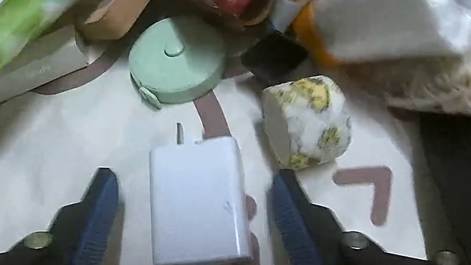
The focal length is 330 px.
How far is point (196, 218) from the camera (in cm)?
10.8
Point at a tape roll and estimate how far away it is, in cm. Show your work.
Pixel: (308, 125)
Edge pixels: (296, 80), (317, 163)
Size in pixels = √((317 − 296)² + (163 − 80)²) = 86 px
True size ≈ 3.0 cm
Depth = focal length × true size / size in pixels = 330 × 3.0 / 86 = 11.5 cm
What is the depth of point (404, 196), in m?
0.103
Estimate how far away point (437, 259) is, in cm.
6.0
